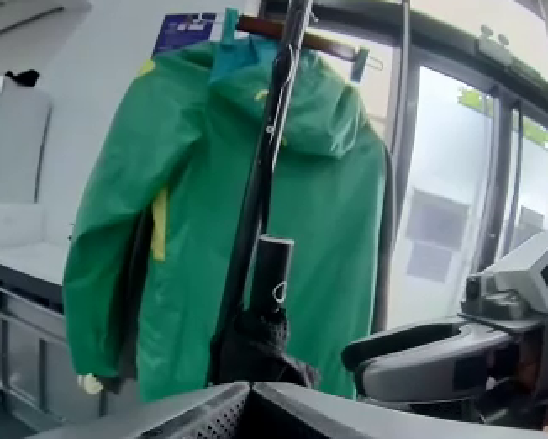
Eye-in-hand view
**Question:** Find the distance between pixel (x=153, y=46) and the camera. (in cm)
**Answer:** 118.0 centimeters

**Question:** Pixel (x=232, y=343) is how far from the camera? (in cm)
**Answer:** 23.2 centimeters

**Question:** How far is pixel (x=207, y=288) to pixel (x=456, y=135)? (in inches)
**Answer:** 73.5 inches

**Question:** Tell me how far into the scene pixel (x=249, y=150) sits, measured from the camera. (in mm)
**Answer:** 396 millimeters

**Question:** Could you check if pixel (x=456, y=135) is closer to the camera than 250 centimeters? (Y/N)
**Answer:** Y

